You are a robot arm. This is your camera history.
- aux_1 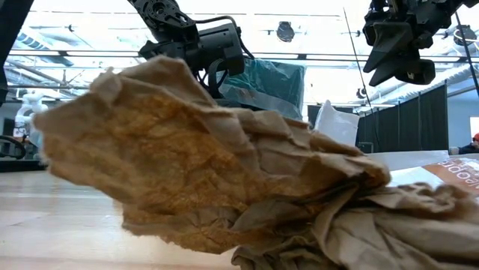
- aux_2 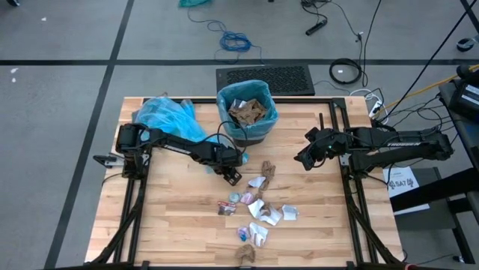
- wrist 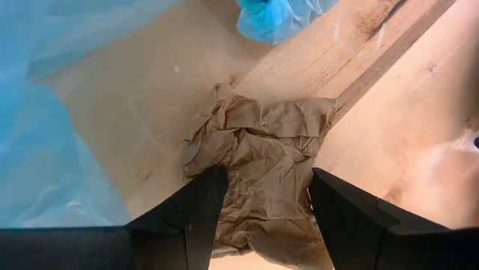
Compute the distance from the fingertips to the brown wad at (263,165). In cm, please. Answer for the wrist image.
Something like 2.0 centimeters.
